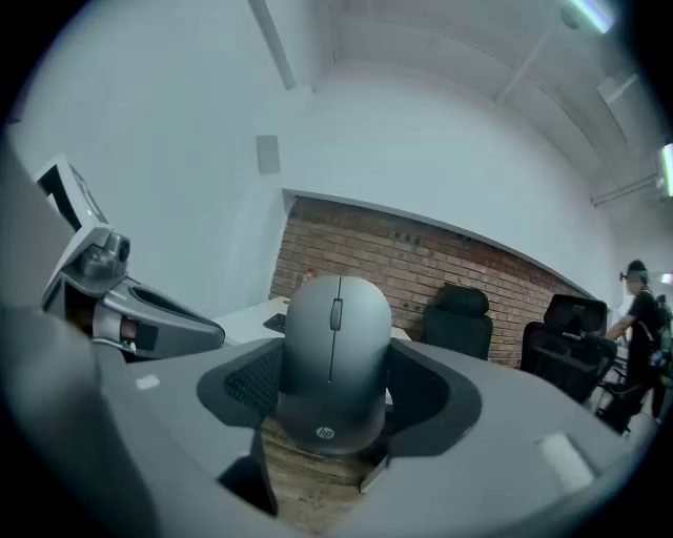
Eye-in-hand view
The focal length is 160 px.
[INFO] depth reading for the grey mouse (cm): 7.5
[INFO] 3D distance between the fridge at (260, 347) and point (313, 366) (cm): No fridge visible.
